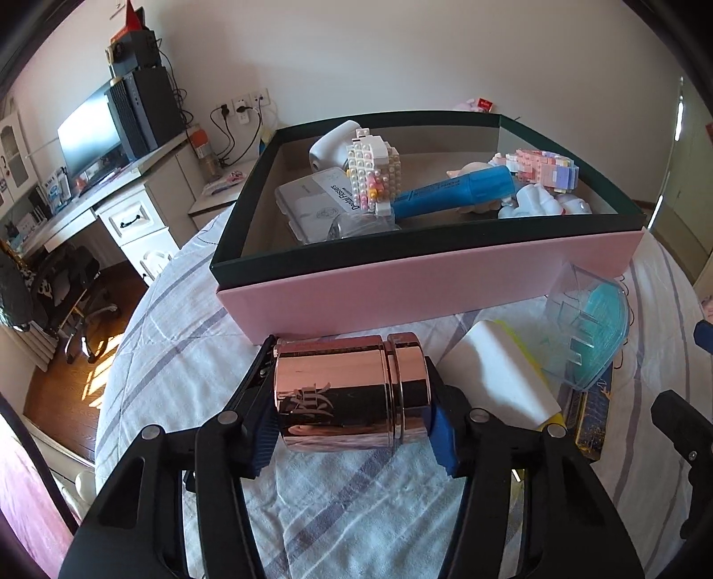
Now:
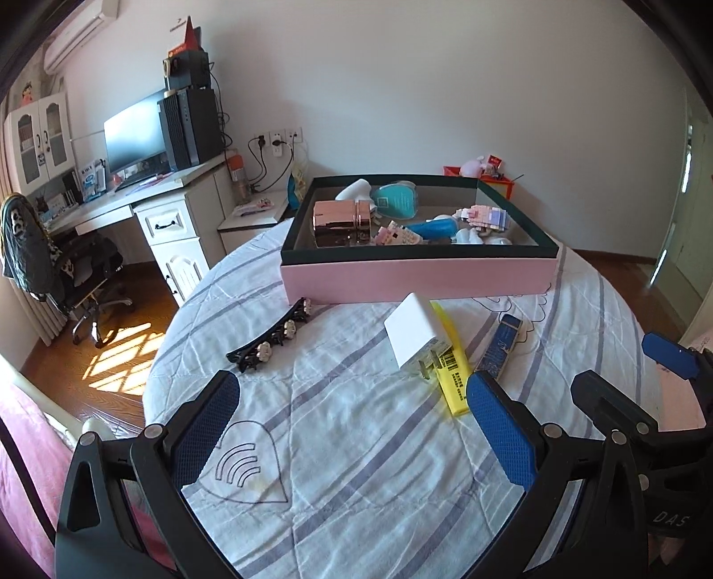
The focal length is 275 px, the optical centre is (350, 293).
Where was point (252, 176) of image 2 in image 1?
[219, 150]
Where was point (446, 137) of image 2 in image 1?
[429, 82]
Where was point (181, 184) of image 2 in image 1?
[138, 173]
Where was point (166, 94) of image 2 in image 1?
[112, 82]
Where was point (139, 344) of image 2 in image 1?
hidden
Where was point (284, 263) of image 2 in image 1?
[223, 286]
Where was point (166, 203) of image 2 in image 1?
[127, 197]
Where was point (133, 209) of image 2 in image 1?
[95, 212]
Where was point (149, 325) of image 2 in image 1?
hidden
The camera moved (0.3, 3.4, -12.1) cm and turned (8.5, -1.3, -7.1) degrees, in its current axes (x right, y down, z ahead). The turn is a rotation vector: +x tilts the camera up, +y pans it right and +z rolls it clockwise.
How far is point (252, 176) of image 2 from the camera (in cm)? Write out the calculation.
Same point in image 1: (219, 150)
Lens distortion: too large to triangulate
Estimated depth ≈ 131.6 cm
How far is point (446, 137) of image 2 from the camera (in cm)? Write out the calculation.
Same point in image 1: (429, 82)
Lens distortion: too large to triangulate
Estimated depth ≈ 120.2 cm
